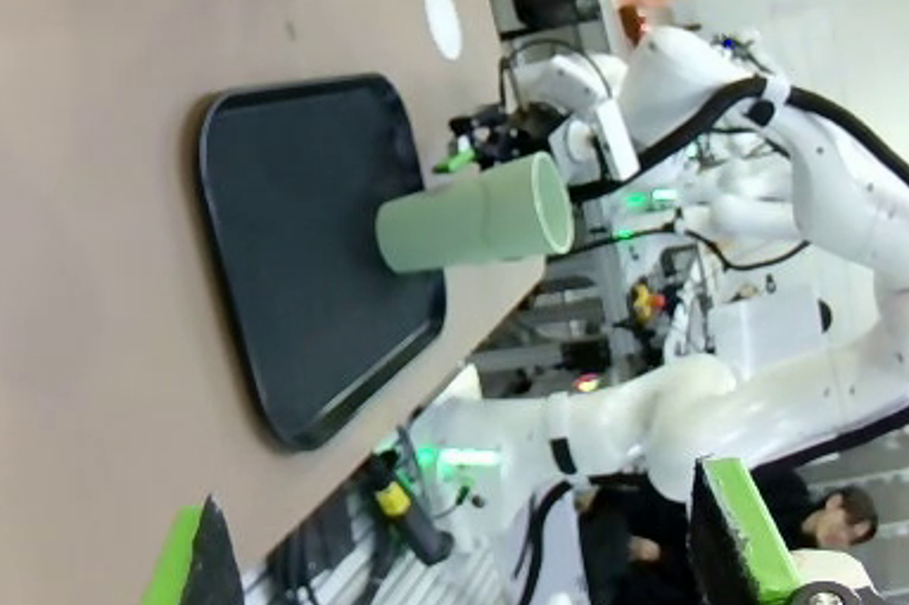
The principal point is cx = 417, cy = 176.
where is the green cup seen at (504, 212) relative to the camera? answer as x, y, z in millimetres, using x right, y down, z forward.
(75, 30, 716)
